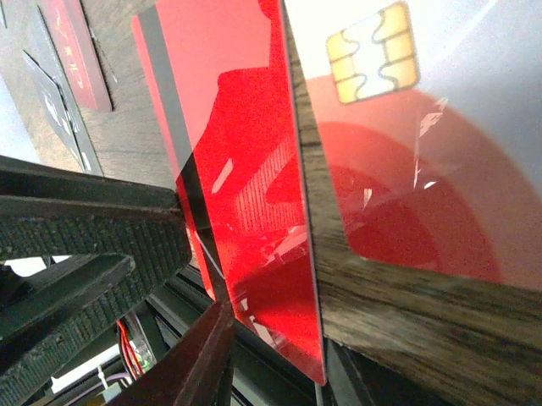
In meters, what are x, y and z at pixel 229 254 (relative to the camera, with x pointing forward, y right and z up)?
(0.088, -0.011, -0.014)

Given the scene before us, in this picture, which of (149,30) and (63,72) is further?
(63,72)

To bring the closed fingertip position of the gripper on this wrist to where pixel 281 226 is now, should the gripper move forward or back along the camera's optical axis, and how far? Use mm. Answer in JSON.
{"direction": "back", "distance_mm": 30}

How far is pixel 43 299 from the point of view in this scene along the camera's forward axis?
0.091m

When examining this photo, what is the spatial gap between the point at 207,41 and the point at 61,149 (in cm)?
24.8

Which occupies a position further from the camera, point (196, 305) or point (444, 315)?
point (196, 305)

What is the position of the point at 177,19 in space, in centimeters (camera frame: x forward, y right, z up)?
(6.5, -1.8, 3.7)

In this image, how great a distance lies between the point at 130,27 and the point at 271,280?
74 millimetres

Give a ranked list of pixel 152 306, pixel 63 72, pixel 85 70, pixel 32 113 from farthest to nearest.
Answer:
1. pixel 32 113
2. pixel 152 306
3. pixel 63 72
4. pixel 85 70

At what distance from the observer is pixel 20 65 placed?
0.845 ft

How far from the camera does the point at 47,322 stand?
8.0 centimetres

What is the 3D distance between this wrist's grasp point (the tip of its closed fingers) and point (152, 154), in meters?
0.065

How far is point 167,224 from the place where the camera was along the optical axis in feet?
0.275

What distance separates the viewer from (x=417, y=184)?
0.040 m

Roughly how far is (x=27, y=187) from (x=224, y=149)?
2.25 inches

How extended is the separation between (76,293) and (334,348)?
0.217 feet

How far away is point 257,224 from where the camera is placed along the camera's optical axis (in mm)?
72

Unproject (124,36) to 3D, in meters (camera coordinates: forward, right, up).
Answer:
(0.090, -0.040, 0.046)

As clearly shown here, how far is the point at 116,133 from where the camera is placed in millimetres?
129

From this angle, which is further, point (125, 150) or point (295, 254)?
point (125, 150)

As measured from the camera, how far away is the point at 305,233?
60 mm

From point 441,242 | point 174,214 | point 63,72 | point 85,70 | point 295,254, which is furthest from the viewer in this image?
point 63,72

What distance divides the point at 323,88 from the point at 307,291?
0.130 feet

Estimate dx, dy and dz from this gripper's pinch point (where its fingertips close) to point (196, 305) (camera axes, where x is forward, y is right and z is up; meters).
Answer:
(0.068, -0.038, -0.016)

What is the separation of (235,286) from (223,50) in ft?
0.199

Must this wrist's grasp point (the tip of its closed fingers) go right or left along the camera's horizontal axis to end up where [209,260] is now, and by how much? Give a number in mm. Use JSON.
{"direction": "left", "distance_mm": 20}

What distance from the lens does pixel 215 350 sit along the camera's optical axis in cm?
7.0
